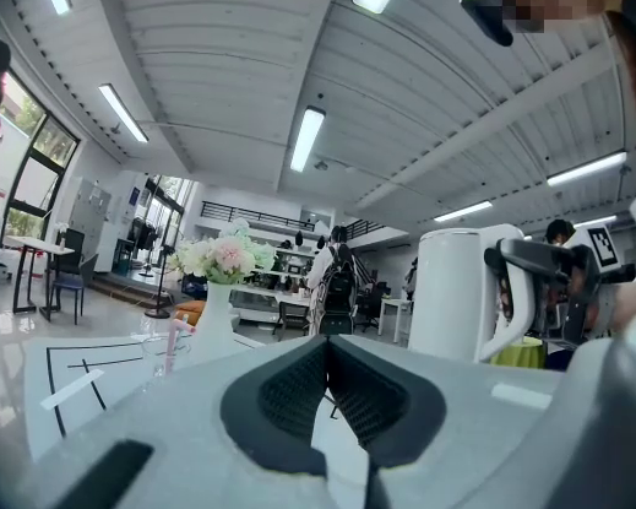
> Report the depth value at the point at column 184, row 171.
A: 6.6 m
B: 3.2 m
B: 3.2 m
> What is the depth separation between the point at column 270, row 109 and the point at column 405, row 254, the farther of the two?
A: 3.1 m
B: 6.4 m
A: 3.1 m
> is the point at column 185, row 140 more distant from the lens than the point at column 261, row 260
A: No
B: Yes
B: Yes
> Camera distance of the point at column 354, row 207?
A: 2.4 m
B: 4.2 m
C: 1.4 m
D: 0.8 m
B: 4.2 m
> how far away is the point at column 186, row 120 from the camera in this shot
A: 2.0 m
B: 1.1 m
A: 2.0 m
> Quick check: how far is the point at column 405, row 254 from the point at column 184, row 171?
A: 9.6 m
B: 5.8 m
B: 5.8 m
